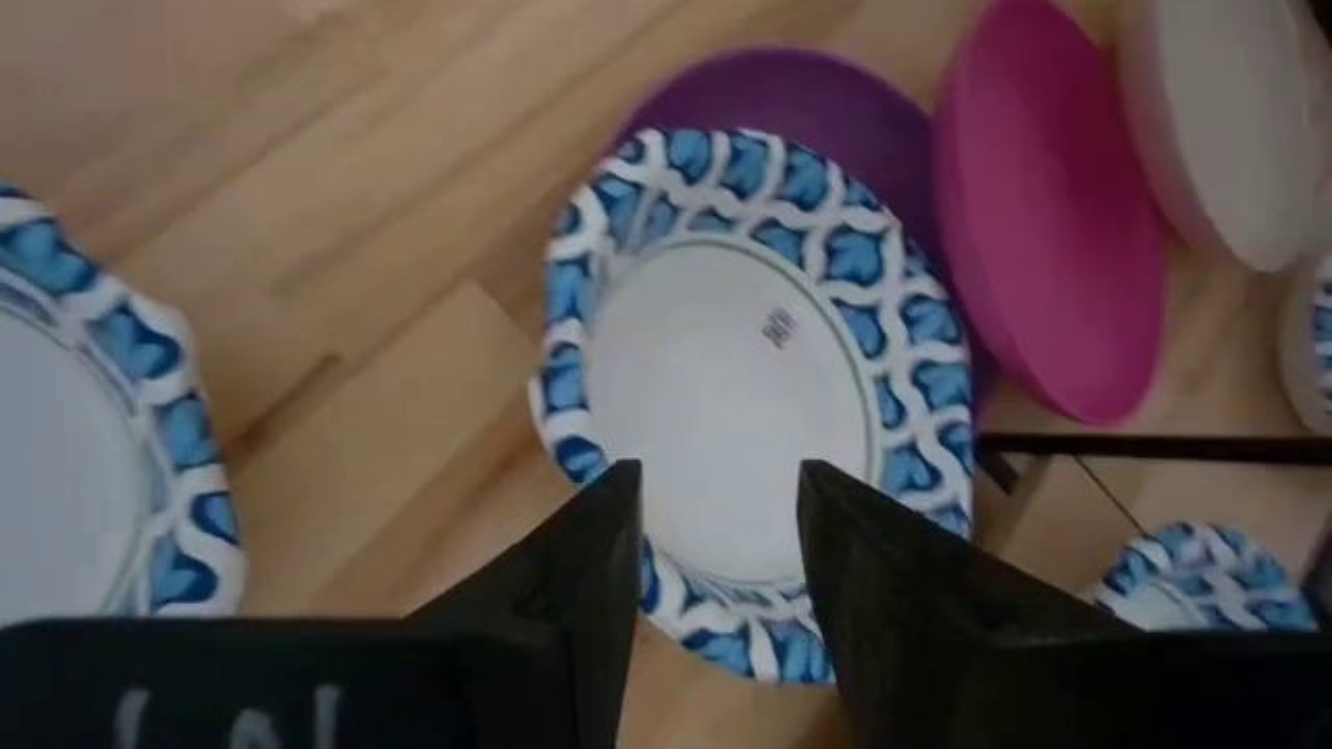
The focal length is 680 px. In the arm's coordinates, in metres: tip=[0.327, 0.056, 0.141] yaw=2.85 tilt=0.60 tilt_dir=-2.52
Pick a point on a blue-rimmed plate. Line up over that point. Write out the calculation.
Blue-rimmed plate: pixel (756, 340)
Where the gripper would land: (541, 478)
Offset right in the picture ≈ 0.084 m
Offset up in the picture ≈ 0.054 m
Picture right, in the arm's axes = (cos(yaw), sin(yaw)) = (cos(2.85), sin(2.85)) = (-0.958, 0.287)
Picture up, in the arm's axes = (-sin(yaw), cos(yaw)) = (-0.287, -0.958)
Move = offset right × picture right + offset up × picture up = 0.084 × (-0.958, 0.287) + 0.054 × (-0.287, -0.958) = (-0.096, -0.028) m
Goal = tip + move = (0.327, 0.056) + (-0.096, -0.028) = (0.231, 0.028) m
Length of the move = √((-0.096)² + (-0.028)²) = 0.100 m
Lined up already (within 0.02 m)? 0.100 ≥ 0.02, so no
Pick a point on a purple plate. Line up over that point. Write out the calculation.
Purple plate: pixel (798, 94)
Where the gripper would land: (541, 478)
Offset right in the picture ≈ 0.094 m
Offset up in the picture ≈ 0.152 m
Picture right, in the arm's axes = (cos(yaw), sin(yaw)) = (cos(2.85), sin(2.85)) = (-0.958, 0.287)
Picture up, in the arm's axes = (-sin(yaw), cos(yaw)) = (-0.287, -0.958)
Move = offset right × picture right + offset up × picture up = 0.094 × (-0.958, 0.287) + 0.152 × (-0.287, -0.958) = (-0.134, -0.119) m
Goal = tip + move = (0.327, 0.056) + (-0.134, -0.119) = (0.193, -0.063) m
Length of the move = √((-0.134)² + (-0.119)²) = 0.179 m
Lined up already (within 0.02 m)? 0.179 ≥ 0.02, so no
